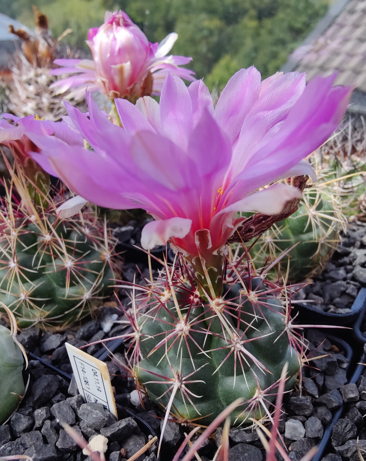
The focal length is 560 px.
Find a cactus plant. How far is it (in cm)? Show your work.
Position in the image: (197, 219)
Edges: (200, 84), (208, 421)
Apparent span = sqrt((208 - 200)^2 + (421 - 84)^2) = 337 px
Actual span ≈ 9.5 cm
Distance = focal length * actual span / apparent span = 560 * 9.5 / 337 = 15.8 cm
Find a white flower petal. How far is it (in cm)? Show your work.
Position in the image: (265, 200)
Edges: (217, 213), (300, 191)
Apparent span = sqrt((300 - 217)^2 + (213 - 191)^2) = 86 px
Actual span ≈ 2.0 cm
Distance = focal length * actual span / apparent span = 560 * 2.0 / 86 = 13.0 cm
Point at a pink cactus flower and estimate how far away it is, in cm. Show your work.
Position in the image: (200, 154)
Edges: (45, 168), (338, 122)
Apparent span = sqrt((338 - 45)^2 + (168 - 122)^2) = 297 px
Actual span ≈ 7.4 cm
Distance = focal length * actual span / apparent span = 560 * 7.4 / 297 = 14.0 cm
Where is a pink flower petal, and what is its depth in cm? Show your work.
Position in the image: (266, 114)
Edges: (231, 175), (295, 72)
Apparent span = sqrt((295 - 231)^2 + (175 - 72)^2) = 121 px
Actual span ≈ 3.3 cm
Distance = focal length * actual span / apparent span = 560 * 3.3 / 121 = 15.3 cm
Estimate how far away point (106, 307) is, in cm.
26.7
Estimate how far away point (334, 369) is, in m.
0.223
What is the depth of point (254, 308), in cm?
18.1
